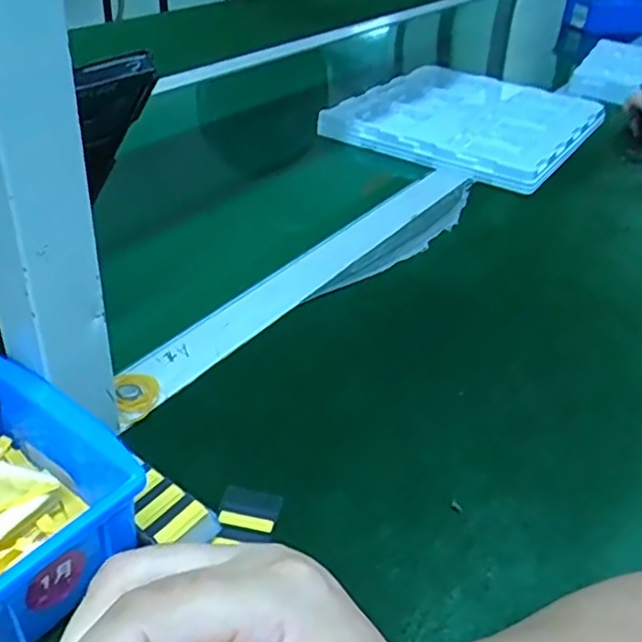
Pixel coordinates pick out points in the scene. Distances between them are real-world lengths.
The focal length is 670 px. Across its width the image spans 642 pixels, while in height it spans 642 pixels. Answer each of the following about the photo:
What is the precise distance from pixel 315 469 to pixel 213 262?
1.75 metres

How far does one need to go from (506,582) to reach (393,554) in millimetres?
60

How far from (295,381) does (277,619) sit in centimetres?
32.2

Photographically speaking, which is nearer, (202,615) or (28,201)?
(202,615)

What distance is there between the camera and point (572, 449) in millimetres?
431

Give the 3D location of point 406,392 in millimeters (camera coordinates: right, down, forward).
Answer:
(61, 51, 475)

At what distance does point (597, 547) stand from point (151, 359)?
30.8 centimetres

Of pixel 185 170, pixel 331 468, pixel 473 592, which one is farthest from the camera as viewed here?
pixel 185 170

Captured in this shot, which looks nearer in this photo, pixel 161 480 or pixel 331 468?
pixel 161 480

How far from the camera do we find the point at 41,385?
1.133ft

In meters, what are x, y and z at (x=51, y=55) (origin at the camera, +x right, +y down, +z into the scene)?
(-0.111, -0.109, 0.276)

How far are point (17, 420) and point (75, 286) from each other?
0.09 metres

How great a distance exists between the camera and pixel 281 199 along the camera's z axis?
1737 mm

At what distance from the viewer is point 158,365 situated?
1.540 ft

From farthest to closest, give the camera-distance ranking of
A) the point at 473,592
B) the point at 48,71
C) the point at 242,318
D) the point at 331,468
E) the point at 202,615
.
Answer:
the point at 242,318
the point at 331,468
the point at 473,592
the point at 48,71
the point at 202,615

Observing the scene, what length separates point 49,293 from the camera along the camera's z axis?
326 mm

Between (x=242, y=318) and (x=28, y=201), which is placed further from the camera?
(x=242, y=318)

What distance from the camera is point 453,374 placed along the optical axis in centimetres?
49.0

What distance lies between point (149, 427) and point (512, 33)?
1829 mm

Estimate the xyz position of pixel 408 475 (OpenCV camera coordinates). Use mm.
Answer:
(53, 94, 408)

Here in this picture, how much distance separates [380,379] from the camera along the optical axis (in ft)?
1.60

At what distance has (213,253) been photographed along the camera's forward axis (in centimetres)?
207.5

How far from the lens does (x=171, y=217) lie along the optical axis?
6.328ft
